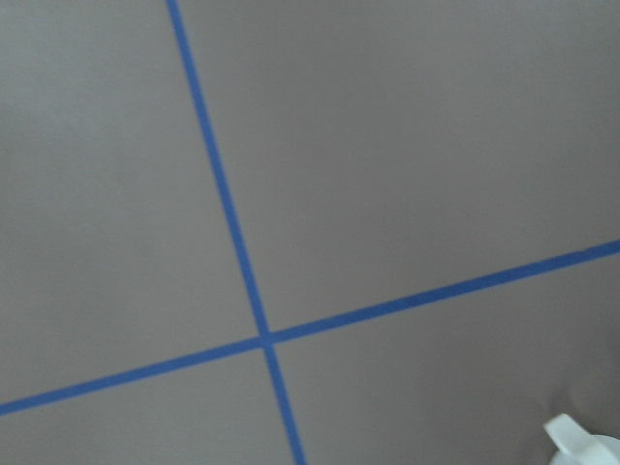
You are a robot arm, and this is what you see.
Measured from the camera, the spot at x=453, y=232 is 15 in away.
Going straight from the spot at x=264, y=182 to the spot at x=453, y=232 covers 6 in.
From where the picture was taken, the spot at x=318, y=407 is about 15 in away.
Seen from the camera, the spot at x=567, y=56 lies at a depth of 14 in.
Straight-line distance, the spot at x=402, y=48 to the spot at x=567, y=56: 5 in.
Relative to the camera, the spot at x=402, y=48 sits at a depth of 15 in.
